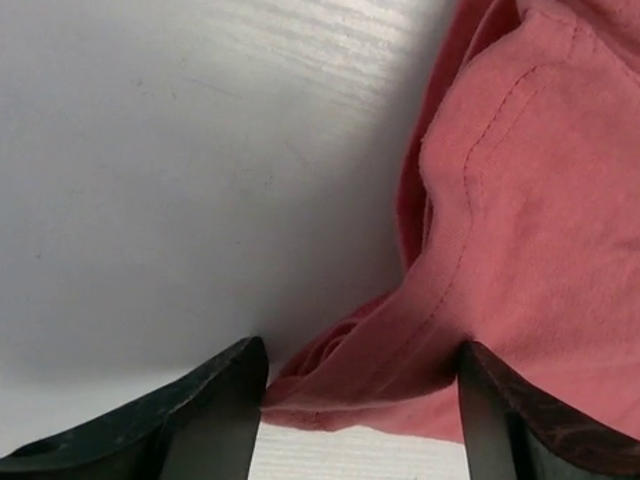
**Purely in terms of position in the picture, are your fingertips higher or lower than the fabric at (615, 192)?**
lower

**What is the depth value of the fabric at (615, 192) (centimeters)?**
15.2

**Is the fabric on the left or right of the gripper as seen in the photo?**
right

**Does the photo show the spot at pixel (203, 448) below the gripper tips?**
yes

